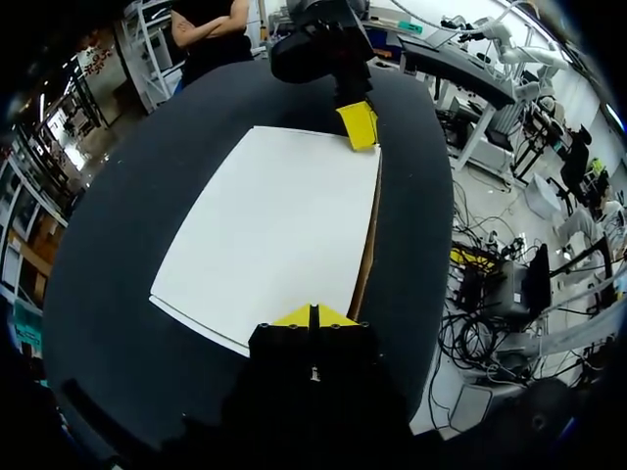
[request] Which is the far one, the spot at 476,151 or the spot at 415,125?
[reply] I think the spot at 476,151.
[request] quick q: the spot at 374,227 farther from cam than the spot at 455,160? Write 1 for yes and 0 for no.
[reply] 0
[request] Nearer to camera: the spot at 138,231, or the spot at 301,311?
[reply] The spot at 301,311 is closest.
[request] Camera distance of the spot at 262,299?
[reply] It's roughly 0.117 meters from the lens.
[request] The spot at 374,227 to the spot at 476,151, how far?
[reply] I get 1.586 meters.
